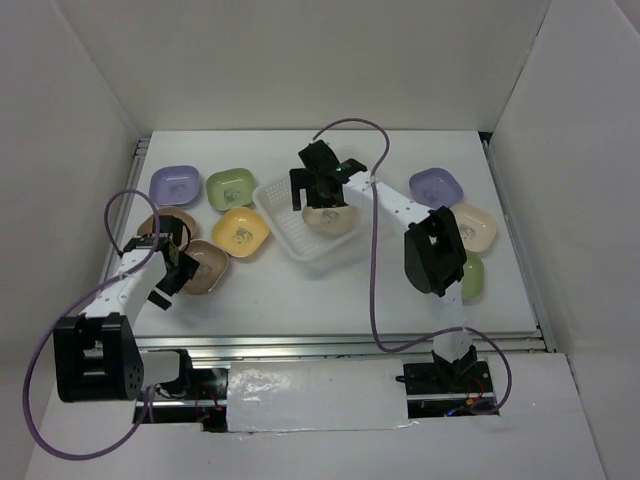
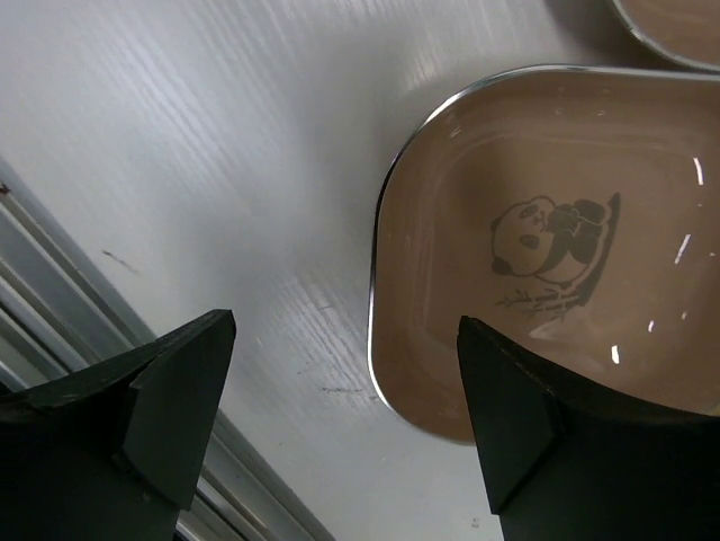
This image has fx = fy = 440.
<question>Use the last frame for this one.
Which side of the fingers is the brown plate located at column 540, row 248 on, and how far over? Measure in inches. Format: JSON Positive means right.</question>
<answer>{"right_in": 3.2}</answer>
